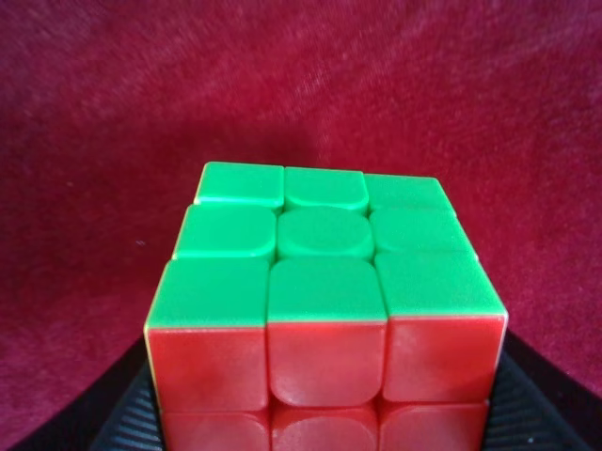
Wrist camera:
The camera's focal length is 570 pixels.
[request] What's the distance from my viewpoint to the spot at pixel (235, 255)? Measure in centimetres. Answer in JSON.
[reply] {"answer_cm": 9.2}
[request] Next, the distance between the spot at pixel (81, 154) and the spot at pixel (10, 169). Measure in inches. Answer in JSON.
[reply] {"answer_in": 1.0}
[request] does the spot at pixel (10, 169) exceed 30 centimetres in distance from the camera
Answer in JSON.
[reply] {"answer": false}
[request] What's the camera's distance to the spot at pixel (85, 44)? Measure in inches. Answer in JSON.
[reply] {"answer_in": 7.2}
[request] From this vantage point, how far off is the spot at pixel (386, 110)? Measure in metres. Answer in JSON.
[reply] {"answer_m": 0.184}
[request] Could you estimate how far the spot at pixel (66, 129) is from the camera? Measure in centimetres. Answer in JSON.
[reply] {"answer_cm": 19.2}
